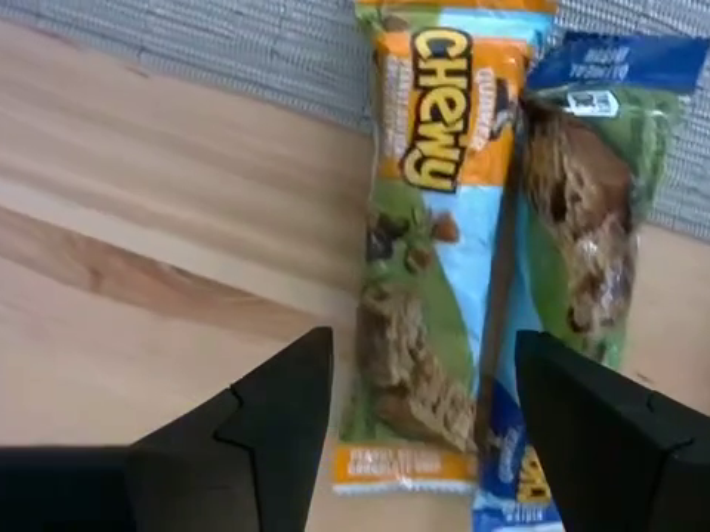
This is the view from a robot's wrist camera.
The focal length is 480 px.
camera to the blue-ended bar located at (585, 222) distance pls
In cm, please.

10.2 centimeters.

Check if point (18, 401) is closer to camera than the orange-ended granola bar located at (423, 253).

No.

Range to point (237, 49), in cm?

11.6 centimeters.

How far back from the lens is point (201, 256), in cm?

13.2 centimeters.

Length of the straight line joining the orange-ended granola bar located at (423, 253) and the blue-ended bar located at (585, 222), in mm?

36 millimeters.

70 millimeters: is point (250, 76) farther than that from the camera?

Yes.

